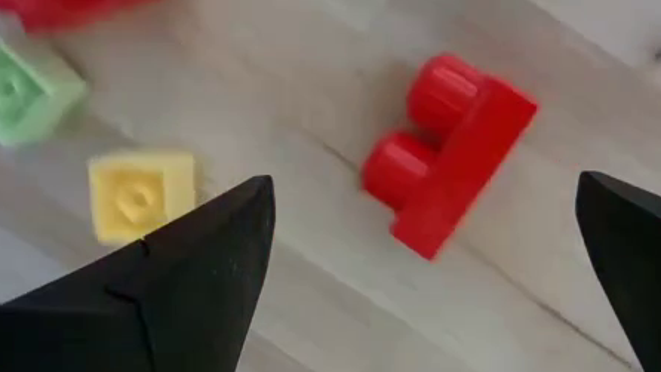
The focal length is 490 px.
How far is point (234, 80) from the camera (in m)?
0.192
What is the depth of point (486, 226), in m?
0.189
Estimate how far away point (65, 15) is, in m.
0.174
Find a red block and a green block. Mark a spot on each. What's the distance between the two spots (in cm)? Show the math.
Red block: at (426, 174), depth ≈ 15.7 cm
Green block: at (14, 85), depth ≈ 18.2 cm
Gap in the image plane ≈ 15.8 cm
Depth gap = 18.2 − 15.7 = 2.5 cm
Straight-line distance = √(gap in the image plane² + depth gap²) = √(15.8² + 2.5²) = 16.0 cm
